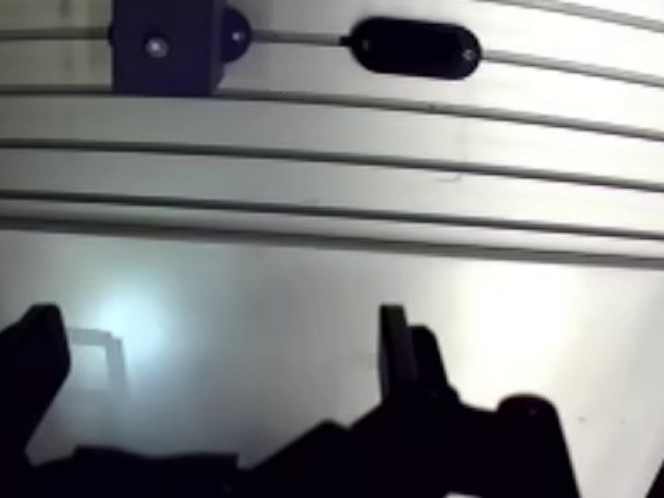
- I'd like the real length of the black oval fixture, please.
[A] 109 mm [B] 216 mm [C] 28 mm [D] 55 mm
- A
